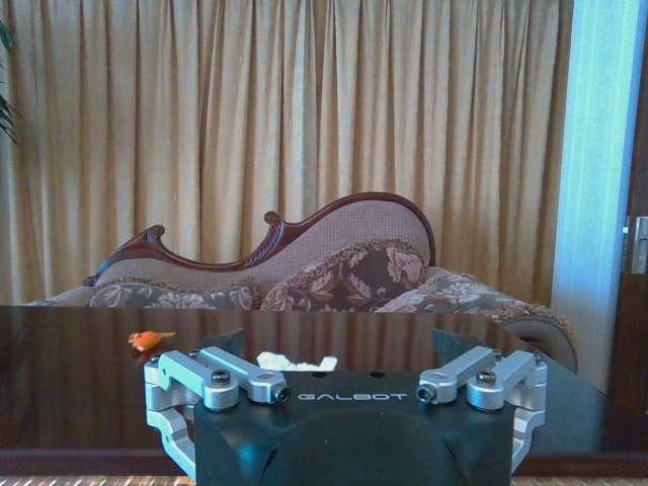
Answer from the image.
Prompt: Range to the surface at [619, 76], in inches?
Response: Approximately 67.6 inches.

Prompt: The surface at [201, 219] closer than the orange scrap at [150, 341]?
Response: no

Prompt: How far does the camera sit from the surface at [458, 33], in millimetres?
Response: Maybe 2437 millimetres.

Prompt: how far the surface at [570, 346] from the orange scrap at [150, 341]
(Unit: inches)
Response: approx 44.3 inches

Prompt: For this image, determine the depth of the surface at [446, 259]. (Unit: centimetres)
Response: About 255.2 centimetres from the camera.

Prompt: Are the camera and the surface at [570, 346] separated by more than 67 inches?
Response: no

